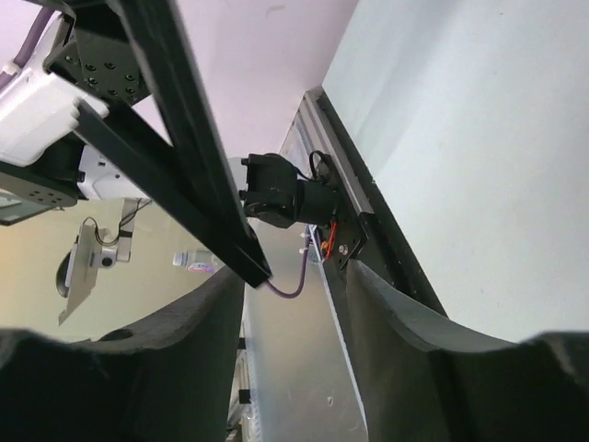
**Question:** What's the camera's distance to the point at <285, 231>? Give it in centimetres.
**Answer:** Around 72.8 centimetres.

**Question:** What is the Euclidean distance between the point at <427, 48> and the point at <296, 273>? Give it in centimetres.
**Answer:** About 40.4 centimetres apart.

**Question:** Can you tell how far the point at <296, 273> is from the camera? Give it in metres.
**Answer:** About 0.648 metres from the camera.

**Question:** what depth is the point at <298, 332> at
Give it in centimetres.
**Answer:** The camera is 60.4 centimetres from the point at <298, 332>.

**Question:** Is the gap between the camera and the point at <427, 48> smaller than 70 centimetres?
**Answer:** Yes.

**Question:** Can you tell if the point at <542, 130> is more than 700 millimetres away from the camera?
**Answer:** No.

